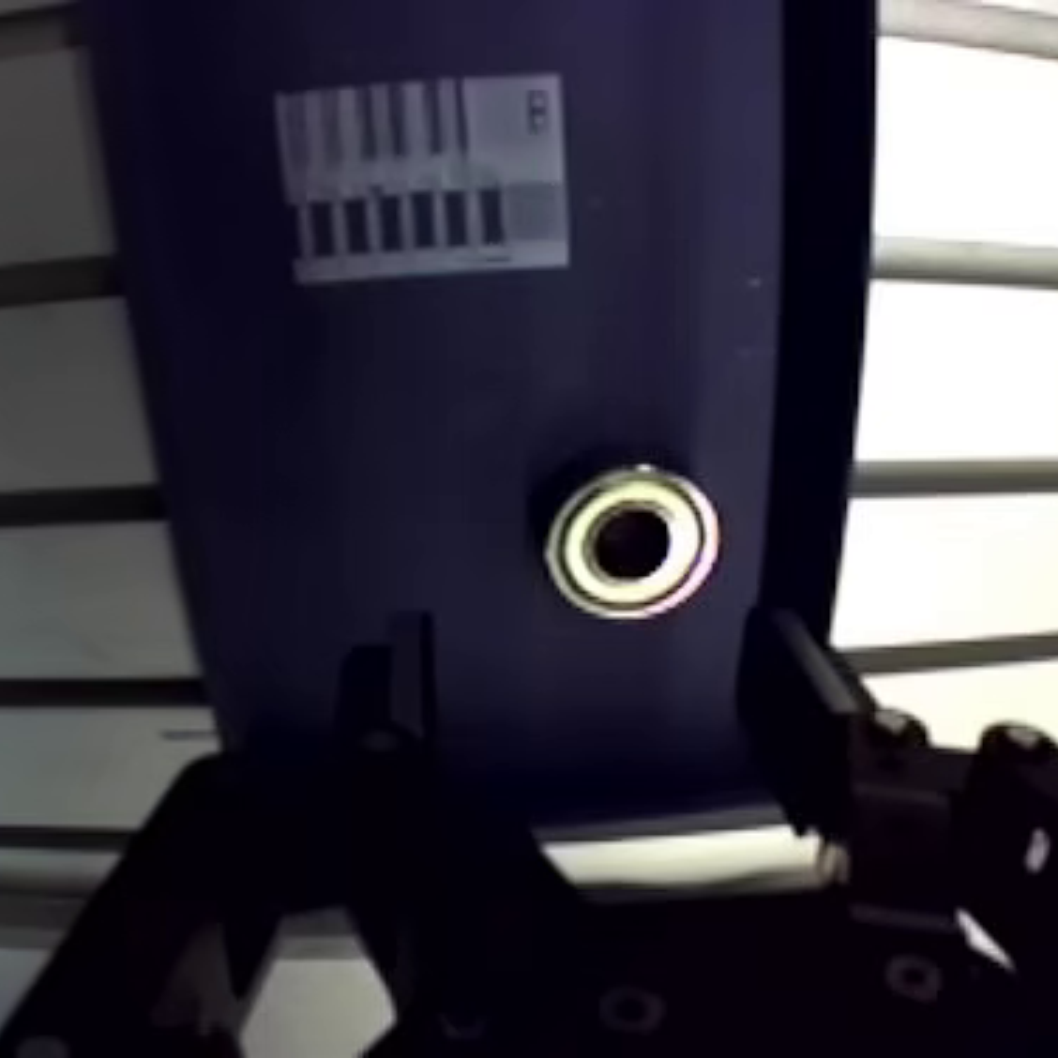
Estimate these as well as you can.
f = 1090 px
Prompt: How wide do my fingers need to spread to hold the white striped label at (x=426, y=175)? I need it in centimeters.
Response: 5.0 cm

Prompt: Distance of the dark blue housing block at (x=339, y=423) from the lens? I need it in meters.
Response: 0.208 m

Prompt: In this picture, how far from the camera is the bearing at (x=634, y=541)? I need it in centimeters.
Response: 21.7 cm

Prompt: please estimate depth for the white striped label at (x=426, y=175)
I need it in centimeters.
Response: 18.5 cm

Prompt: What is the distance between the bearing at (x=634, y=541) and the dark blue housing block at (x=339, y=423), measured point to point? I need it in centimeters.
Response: 6.4 cm

